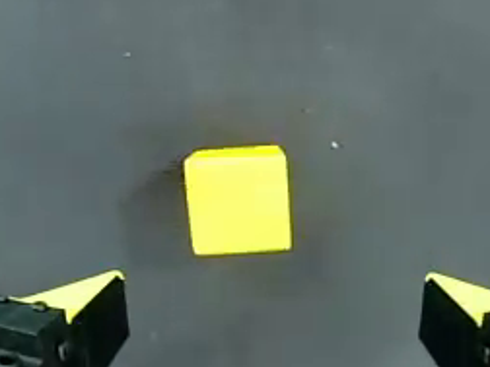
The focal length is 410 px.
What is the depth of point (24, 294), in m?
0.148
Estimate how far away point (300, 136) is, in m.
0.152
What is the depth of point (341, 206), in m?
0.155
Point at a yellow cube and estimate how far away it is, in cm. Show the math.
Pixel: (236, 185)
Opposite edges: (234, 147), (241, 252)
Apparent size = sqrt((241 - 234)^2 + (252 - 147)^2) = 105 px
True size ≈ 3.2 cm
Distance = focal length * true size / apparent size = 410 * 3.2 / 105 = 12.5 cm
